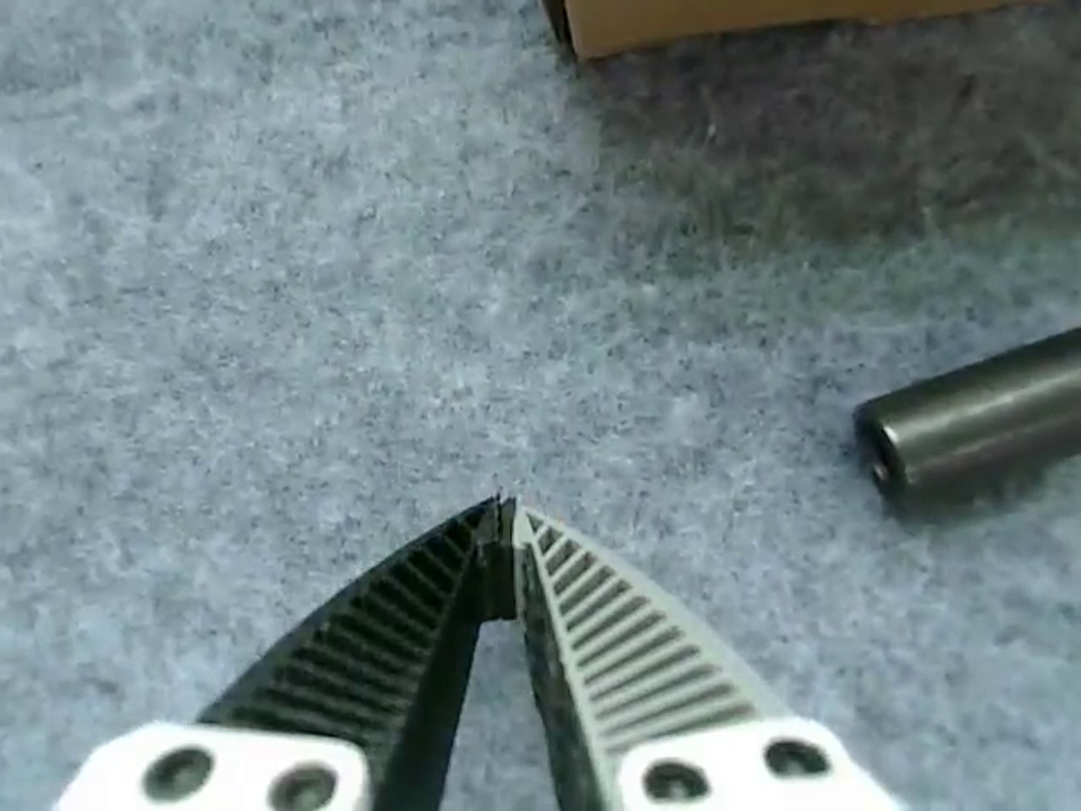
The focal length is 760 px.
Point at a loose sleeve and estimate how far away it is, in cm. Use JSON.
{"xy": [982, 421], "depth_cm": 11.0}
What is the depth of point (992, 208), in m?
0.125
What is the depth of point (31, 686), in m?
0.145
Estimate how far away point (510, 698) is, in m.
0.130
